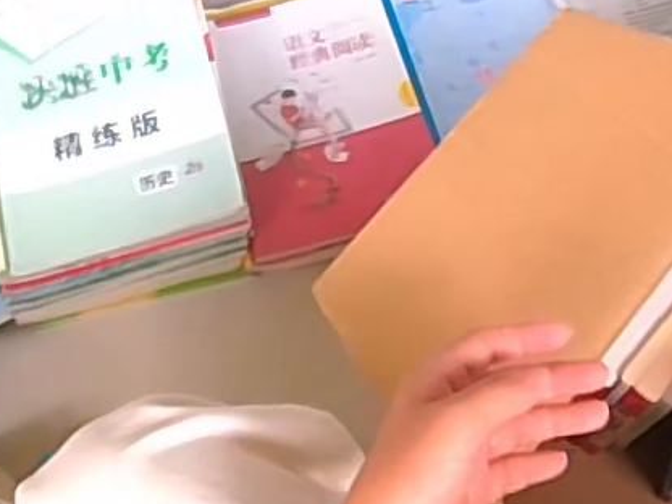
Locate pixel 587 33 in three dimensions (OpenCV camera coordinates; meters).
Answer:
(0.153, -0.134, 0.543)

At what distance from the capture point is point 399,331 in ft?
1.627

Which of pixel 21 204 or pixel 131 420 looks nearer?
pixel 131 420

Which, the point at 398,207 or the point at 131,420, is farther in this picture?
the point at 398,207

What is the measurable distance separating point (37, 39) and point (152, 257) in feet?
0.743

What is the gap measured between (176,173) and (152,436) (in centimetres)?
37.2

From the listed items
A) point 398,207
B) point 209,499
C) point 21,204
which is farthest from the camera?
point 21,204

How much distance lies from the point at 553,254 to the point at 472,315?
5.7cm

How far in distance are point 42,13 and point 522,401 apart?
614 mm

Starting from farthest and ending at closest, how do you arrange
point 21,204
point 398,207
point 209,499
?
1. point 21,204
2. point 398,207
3. point 209,499

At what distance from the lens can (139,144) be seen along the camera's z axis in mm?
751

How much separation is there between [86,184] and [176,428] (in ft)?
1.251

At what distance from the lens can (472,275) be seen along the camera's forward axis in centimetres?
50.5

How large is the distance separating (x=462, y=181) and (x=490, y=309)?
75 millimetres

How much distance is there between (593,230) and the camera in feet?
1.669

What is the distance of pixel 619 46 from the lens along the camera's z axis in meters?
0.540

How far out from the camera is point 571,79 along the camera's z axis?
536 mm

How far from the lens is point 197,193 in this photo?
72.5 cm

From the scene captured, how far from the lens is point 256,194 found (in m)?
0.831

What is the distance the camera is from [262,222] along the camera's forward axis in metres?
0.831

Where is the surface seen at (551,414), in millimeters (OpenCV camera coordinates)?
(96, 71, 413)

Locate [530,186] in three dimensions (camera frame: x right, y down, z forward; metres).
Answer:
(0.112, -0.039, 0.520)
